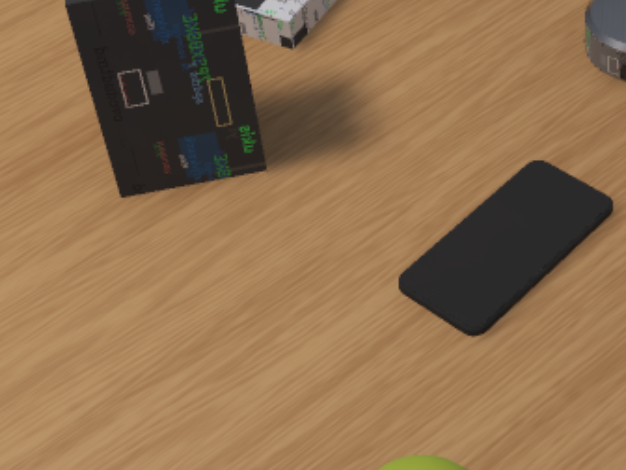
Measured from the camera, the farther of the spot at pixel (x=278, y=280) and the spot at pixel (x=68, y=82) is the spot at pixel (x=68, y=82).
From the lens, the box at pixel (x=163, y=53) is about 96cm away.
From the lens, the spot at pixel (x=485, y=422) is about 88cm away.
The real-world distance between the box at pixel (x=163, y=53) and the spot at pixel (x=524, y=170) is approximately 25cm.
